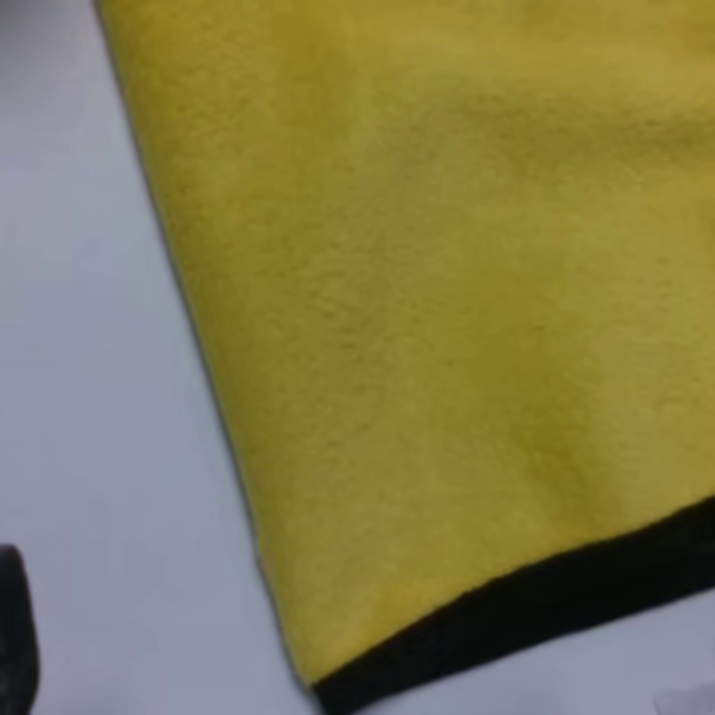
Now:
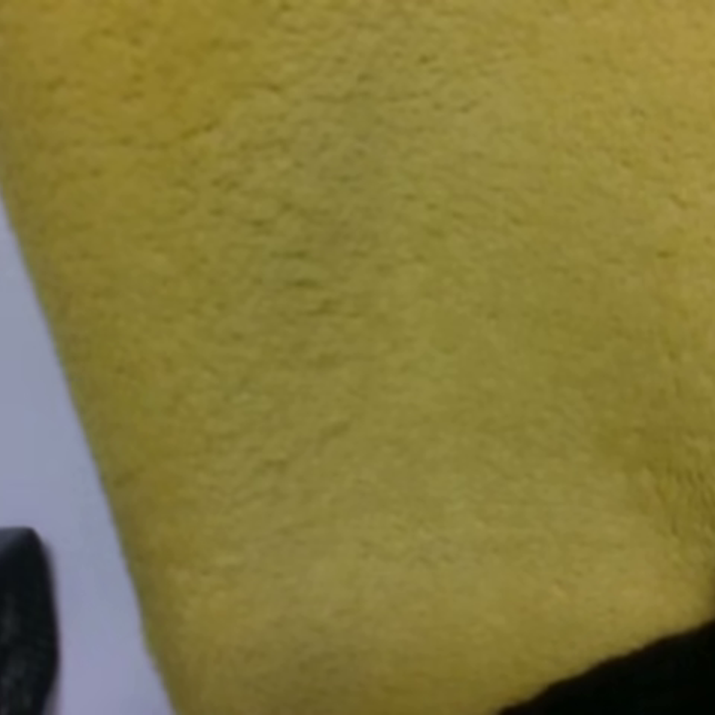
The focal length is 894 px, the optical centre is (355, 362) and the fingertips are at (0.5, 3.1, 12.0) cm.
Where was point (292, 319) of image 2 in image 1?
[343, 364]
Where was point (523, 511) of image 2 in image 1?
[471, 478]
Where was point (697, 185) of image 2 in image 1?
[556, 293]
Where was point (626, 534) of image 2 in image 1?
[529, 490]
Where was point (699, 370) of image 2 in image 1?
[561, 391]
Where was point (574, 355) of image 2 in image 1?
[492, 388]
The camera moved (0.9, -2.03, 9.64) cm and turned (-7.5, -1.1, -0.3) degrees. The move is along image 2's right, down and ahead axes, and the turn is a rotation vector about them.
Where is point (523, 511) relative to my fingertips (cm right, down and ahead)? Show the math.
Match in image 1: (471, 478)
Lens distortion: small
Corrected for the turn = (471, 478) rotated by (7.5, 1.1, 0.3) degrees = (487, 361)
Shift in y = 361 - 511 = -150 px
Pixels from centre = 361 - 362 = -1 px
Depth = (focal length × move down - pixels from centre × move ahead) / shift = (894 × (-2.03) - (-1) × 9.64) / (-150) = (-1814.82 - (-9.64)) / (-150) = -1805.18 / (-150) = 12.0 cm
Right of the camera = (x - centre x) × depth / focal length = (523 - 355) × 12.0 / 894 = 2.3 cm
Down from the camera = (y - centre y) × depth / focal length = (511 - 362) × 12.0 / 894 = 2.0 cm
From the fingertips = (right, down, depth) - fingertips = (2.3, 2.0, 12.0) - (0.5, 3.1, 12.0) = (1.8, -1.1, 0.0) cm
Between the fingers? yes
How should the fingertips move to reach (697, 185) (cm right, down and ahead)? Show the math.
Match in image 1: (556, 293)
Lens distortion: small
Corrected for the turn = (556, 293) rotated by (7.5, 1.1, 0.3) degrees = (579, 174)
Shift in x = 579 - 697 = -118 px
Pixels from centre = 579 - 355 = 224 px
Depth = (focal length × move right - pixels from centre × move ahead) / shift = (894 × 0.9 - 224 × 9.64) / (-118) = (804.6 - 2159.36) / (-118) = -1354.76 / (-118) = 11.5 cm
Right of the camera = (x - centre x) × depth / focal length = (697 - 355) × 11.5 / 894 = 4.4 cm
Down from the camera = (y - centre y) × depth / focal length = (185 - 362) × 11.5 / 894 = -2.3 cm
From the fingertips = (right, down, depth) - fingertips = (4.4, -2.3, 11.5) - (0.5, 3.1, 12.0) = (3.9, -5.4, -0.5) cm
Between the fingers? no
